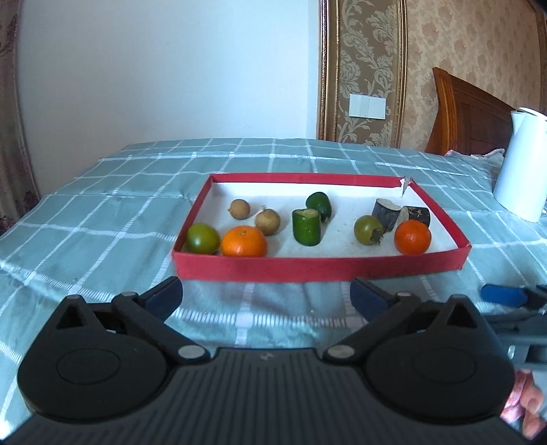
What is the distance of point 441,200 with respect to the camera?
0.392m

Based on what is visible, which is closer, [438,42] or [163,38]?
[163,38]

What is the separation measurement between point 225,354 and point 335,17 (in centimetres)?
100.5

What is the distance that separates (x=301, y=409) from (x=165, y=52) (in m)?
0.994

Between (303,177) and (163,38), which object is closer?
(303,177)

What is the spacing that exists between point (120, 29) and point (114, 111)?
327mm

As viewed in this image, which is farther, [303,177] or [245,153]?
[245,153]

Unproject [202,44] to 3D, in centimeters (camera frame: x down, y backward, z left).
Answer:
(-61.1, -73.5, 22.6)

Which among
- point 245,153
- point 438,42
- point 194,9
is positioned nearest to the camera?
point 245,153

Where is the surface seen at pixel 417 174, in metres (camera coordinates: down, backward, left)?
(-0.096, -0.502, -0.345)

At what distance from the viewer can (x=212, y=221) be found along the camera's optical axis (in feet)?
1.048

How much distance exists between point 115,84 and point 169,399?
1021 millimetres

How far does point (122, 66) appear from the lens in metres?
0.705

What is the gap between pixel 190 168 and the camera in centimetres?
49.4

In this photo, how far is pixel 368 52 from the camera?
772 mm

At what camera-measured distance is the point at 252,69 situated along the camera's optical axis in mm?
819

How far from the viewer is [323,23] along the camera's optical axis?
26.98 inches

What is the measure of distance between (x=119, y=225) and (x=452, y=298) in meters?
0.364

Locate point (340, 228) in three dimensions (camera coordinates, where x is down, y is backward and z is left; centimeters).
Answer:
(1.5, -30.8, -9.3)

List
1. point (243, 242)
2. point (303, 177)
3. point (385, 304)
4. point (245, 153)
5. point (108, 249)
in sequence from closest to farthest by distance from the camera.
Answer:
point (385, 304) < point (243, 242) < point (108, 249) < point (303, 177) < point (245, 153)

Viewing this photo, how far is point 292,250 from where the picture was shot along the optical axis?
271 mm

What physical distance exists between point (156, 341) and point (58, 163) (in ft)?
3.773

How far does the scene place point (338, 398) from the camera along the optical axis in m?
0.043
